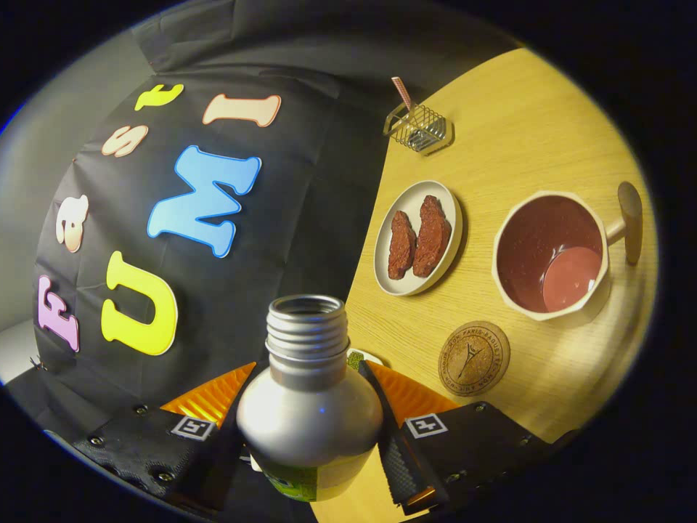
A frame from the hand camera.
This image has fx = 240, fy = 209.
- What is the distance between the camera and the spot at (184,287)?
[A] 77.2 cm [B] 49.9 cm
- [B]
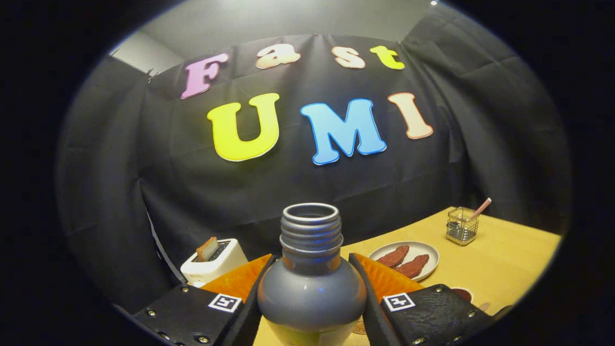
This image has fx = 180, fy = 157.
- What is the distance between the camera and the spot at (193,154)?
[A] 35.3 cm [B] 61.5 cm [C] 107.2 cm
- [B]
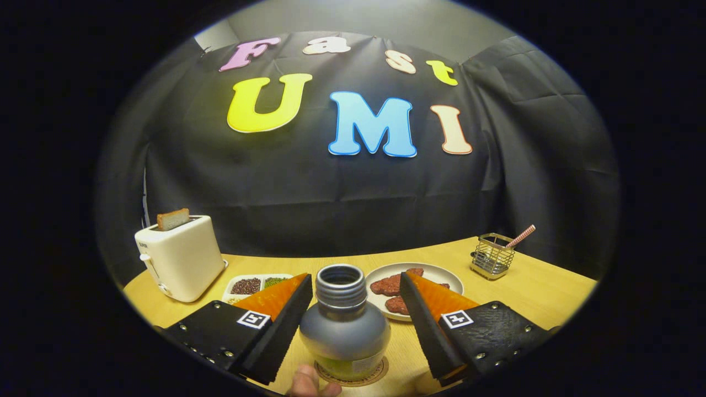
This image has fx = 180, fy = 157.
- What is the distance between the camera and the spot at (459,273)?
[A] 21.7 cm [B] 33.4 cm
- [B]
